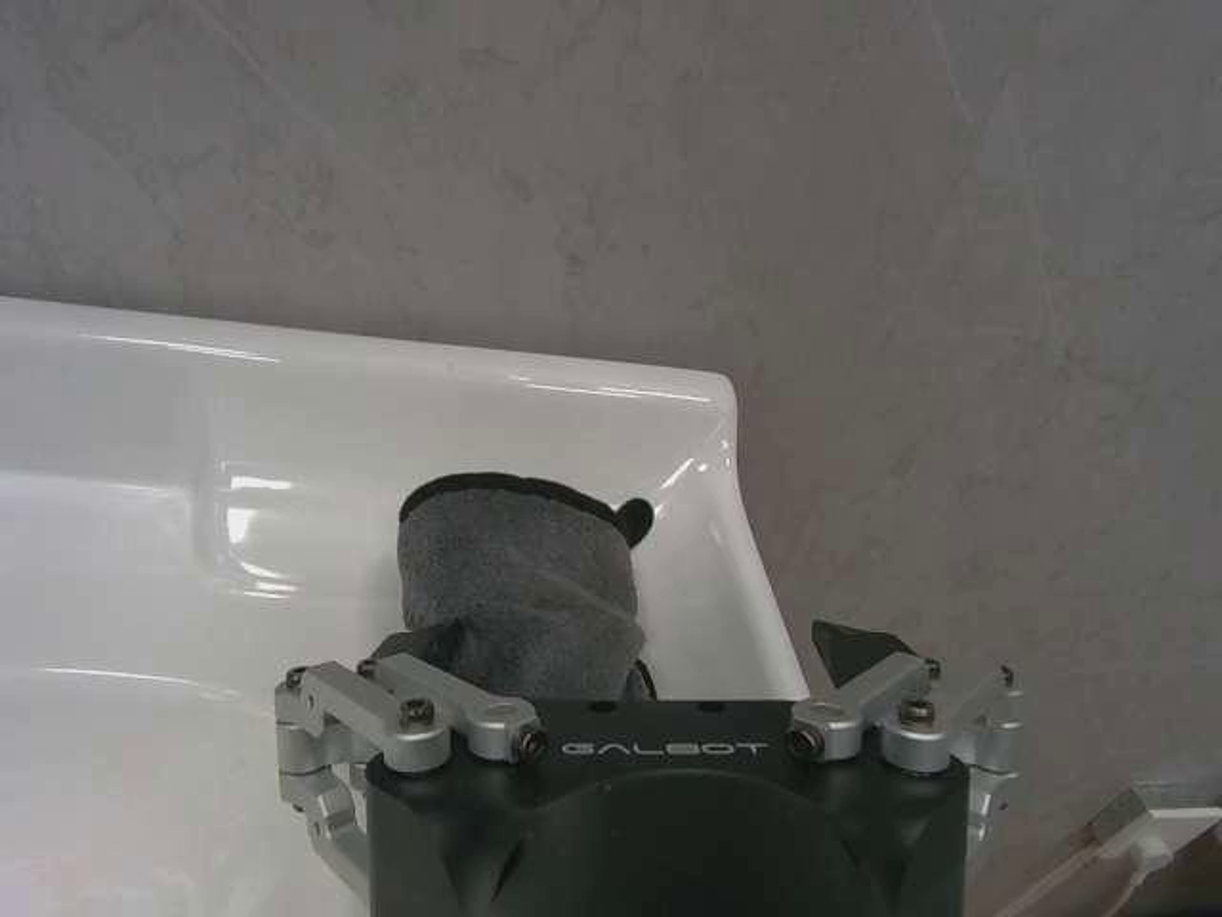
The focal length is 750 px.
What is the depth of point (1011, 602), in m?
0.506
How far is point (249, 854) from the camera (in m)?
0.224
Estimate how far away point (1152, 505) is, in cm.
46.0
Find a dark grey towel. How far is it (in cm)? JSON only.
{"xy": [516, 564], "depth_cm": 23.9}
